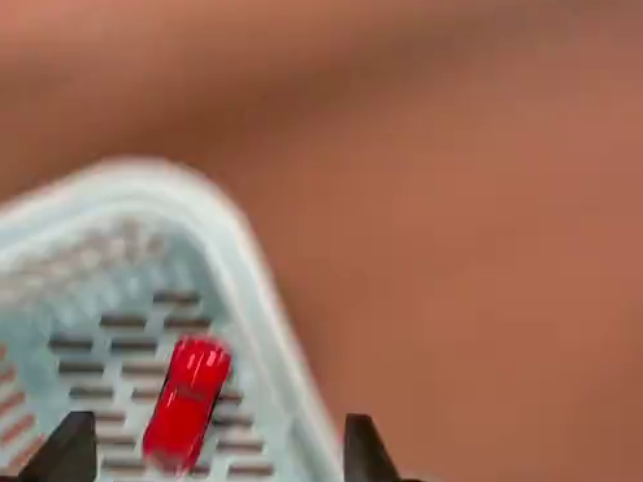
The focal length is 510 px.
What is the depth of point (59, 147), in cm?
40.7
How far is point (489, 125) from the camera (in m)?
0.407
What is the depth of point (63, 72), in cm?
40.5
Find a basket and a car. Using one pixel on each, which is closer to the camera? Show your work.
Basket: at (260, 283), depth ≈ 23.1 cm
Car: at (185, 400), depth ≈ 36.7 cm
Compare the depths: 23.1 < 36.7
Closer: basket
